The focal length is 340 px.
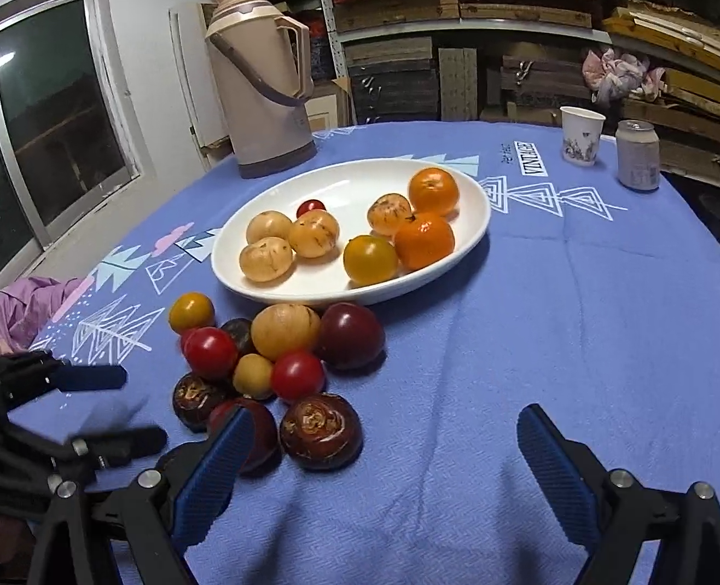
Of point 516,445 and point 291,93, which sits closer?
point 516,445

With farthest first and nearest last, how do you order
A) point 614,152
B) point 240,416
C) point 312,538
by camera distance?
point 614,152 → point 312,538 → point 240,416

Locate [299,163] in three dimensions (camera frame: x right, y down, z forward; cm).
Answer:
(-11.4, -23.9, 58.3)

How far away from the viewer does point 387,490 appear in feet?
0.459

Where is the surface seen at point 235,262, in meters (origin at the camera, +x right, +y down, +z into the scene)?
(-0.117, -0.029, 0.301)

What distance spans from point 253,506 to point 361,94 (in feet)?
5.212

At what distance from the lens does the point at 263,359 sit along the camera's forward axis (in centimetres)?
19.6

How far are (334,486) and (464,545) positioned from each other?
7.0cm

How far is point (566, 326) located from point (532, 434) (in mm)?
130

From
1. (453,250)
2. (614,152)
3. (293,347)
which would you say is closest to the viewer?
(293,347)

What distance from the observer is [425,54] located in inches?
44.86

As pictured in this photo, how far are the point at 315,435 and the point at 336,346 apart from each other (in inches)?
2.11

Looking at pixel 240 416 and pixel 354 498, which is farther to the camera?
pixel 354 498

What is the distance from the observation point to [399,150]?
1.741 ft

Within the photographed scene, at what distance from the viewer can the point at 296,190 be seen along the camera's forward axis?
0.388 metres

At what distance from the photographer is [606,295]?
7.97 inches

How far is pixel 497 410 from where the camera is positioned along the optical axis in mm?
160

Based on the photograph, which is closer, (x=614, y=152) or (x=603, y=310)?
(x=603, y=310)

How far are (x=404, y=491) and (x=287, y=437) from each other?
6.3 centimetres

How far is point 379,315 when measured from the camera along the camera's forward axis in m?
0.235

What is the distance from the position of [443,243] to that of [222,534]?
9.02 inches

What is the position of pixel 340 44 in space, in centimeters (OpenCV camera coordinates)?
(-11.1, -112.9, 122.2)

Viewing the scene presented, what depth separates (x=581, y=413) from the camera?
0.143 m
